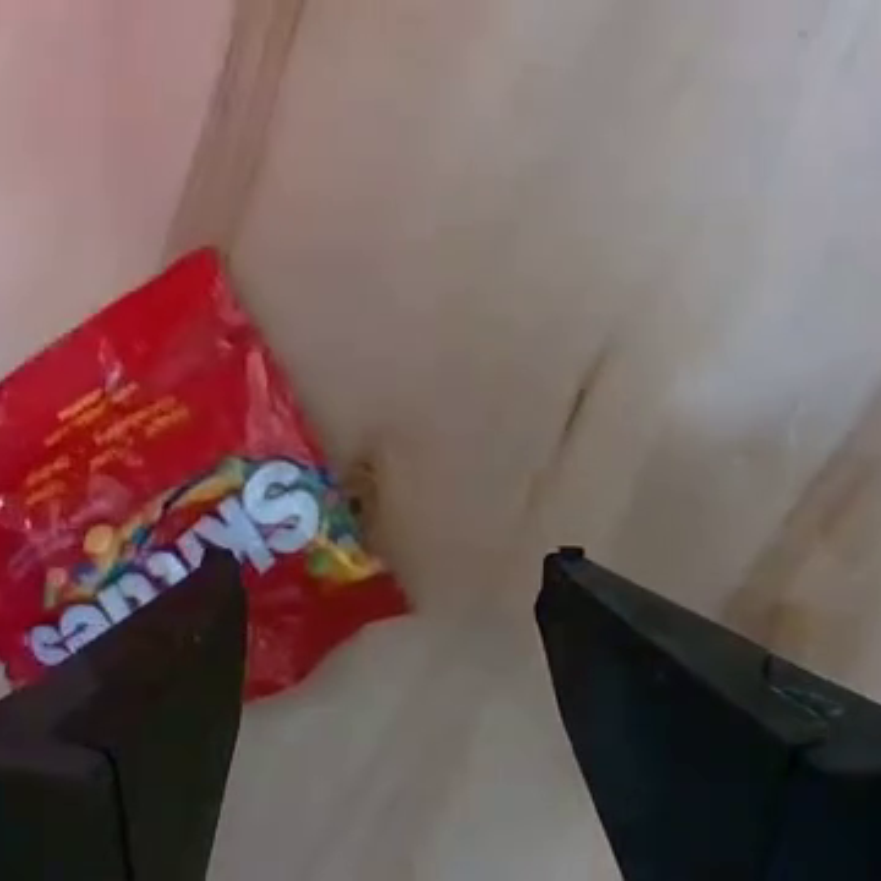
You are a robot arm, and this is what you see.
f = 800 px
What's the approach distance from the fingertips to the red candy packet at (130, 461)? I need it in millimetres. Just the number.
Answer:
30
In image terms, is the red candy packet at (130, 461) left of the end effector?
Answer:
Yes.
